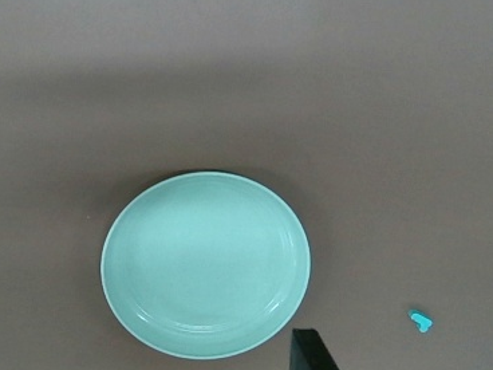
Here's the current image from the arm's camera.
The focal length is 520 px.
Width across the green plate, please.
Around 196 mm across.
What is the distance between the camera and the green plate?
I'd say 507 mm.
